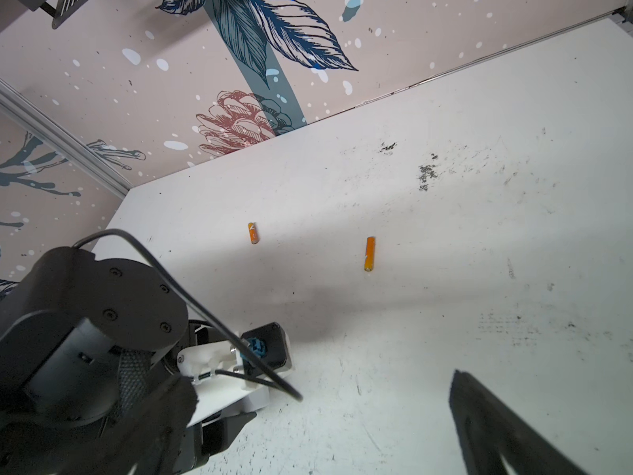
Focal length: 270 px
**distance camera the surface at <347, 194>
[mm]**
roughly 423mm

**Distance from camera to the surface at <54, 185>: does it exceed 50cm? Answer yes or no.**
yes

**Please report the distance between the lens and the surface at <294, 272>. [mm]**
roughly 387mm

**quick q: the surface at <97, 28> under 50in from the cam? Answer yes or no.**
yes

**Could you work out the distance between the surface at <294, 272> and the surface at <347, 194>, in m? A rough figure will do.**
roughly 0.14m

